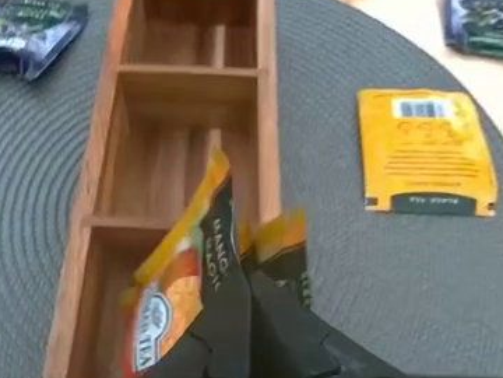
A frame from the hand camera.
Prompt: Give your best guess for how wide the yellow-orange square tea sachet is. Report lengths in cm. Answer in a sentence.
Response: To fit around the yellow-orange square tea sachet, the fingers should spread 6.6 centimetres.

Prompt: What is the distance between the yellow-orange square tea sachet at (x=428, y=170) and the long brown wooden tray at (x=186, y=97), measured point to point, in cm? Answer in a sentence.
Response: From the yellow-orange square tea sachet at (x=428, y=170) to the long brown wooden tray at (x=186, y=97) it is 12.9 centimetres.

